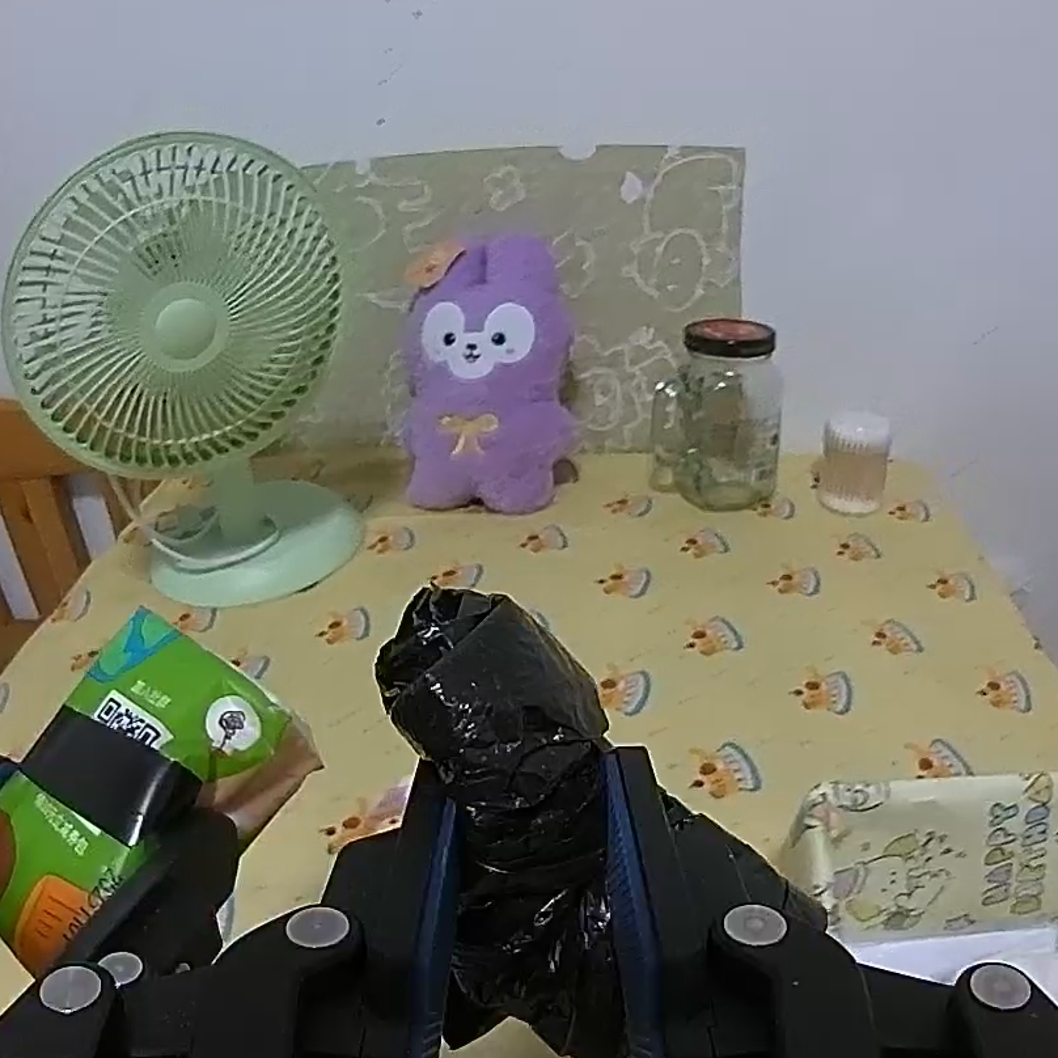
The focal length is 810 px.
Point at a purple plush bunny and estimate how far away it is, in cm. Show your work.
Pixel: (492, 386)
Edge pixels: (410, 373), (567, 373)
Span in the image = 567 - 410 = 157 px
True span ~ 12.5 cm
Depth = focal length * true span / span in the image = 810 * 12.5 / 157 = 64.5 cm
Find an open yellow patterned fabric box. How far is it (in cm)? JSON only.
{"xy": [997, 838], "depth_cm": 24.4}
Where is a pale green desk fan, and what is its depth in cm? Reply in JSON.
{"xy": [178, 341], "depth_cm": 40.9}
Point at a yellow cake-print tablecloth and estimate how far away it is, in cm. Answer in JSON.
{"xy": [800, 589], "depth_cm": 52.7}
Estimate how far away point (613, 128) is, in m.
0.592
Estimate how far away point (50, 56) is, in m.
0.550
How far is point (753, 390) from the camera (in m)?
0.584
